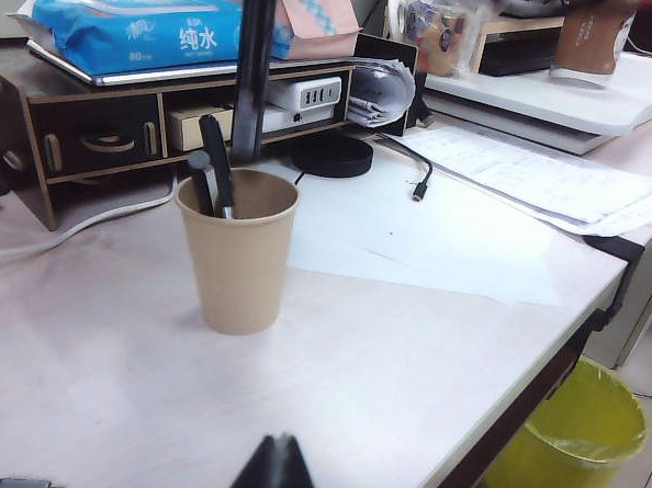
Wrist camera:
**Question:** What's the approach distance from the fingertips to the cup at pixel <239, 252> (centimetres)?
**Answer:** I'd say 19.2 centimetres.

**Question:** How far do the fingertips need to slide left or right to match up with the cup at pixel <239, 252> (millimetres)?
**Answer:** Approximately 46 millimetres to the left.

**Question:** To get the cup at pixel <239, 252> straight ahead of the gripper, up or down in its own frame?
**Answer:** Go down.

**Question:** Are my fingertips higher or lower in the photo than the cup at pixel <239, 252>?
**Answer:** In the photo, the fingertips appear lower than the cup at pixel <239, 252>.

